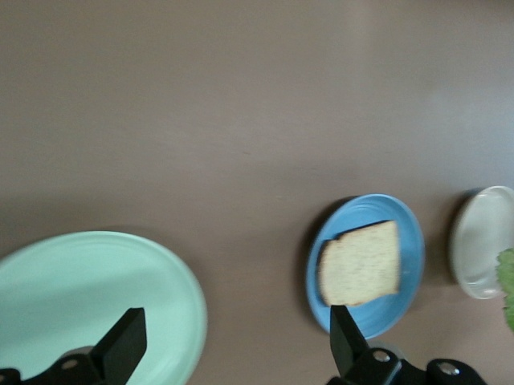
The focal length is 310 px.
If the goal is to move the gripper away from the green plate at (68, 285), is the correct sideways direction left or right? Right.
Horizontally in the image, which side of the gripper is the slice at (359, 262) on? Right.
If the goal is to move the gripper toward the blue plate at (375, 316), is the correct sideways direction left or right? Right.
Okay, so there's the slice at (359, 262). Is the green plate at (68, 285) closer to the camera than that, or farther? Closer.
